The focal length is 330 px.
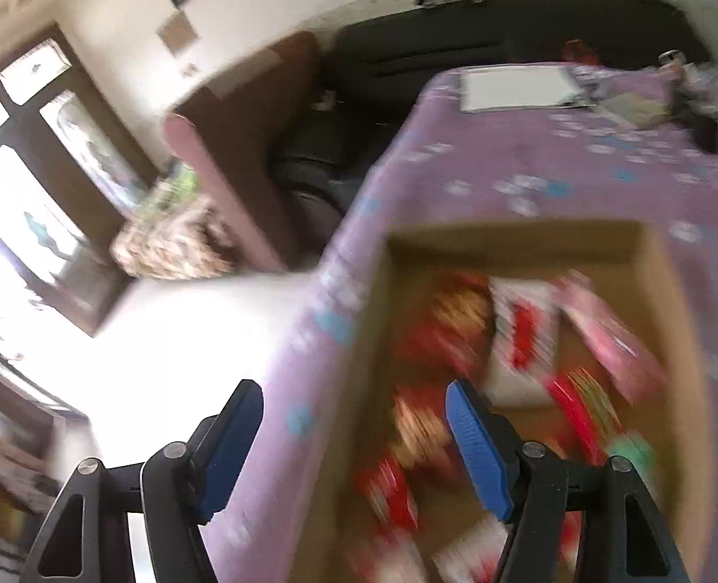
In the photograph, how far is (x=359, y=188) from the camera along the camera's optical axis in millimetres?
1134

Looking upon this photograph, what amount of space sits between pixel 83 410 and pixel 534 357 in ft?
8.56

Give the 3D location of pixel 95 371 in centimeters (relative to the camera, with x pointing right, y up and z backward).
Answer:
(-192.3, -57.3, -177.7)

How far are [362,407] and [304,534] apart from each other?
83mm

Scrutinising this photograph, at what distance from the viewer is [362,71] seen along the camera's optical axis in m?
1.25

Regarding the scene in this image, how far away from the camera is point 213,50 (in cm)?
154.3

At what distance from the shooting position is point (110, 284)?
87.11 inches

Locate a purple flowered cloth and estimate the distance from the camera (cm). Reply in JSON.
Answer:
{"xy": [609, 173], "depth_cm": 23.3}

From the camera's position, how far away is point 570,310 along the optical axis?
0.539ft

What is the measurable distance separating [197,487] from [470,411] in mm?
79

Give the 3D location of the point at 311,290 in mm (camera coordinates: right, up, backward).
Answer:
(-39, 1, -271)

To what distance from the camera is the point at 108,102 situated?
1931 mm

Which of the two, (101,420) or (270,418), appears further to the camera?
(101,420)

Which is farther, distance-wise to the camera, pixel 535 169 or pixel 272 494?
pixel 535 169

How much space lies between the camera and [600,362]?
0.471 feet

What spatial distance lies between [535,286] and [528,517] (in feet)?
0.52

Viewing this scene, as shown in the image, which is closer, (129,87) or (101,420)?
(101,420)

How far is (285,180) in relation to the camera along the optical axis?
1.24 metres

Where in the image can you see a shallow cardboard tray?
(681, 353)
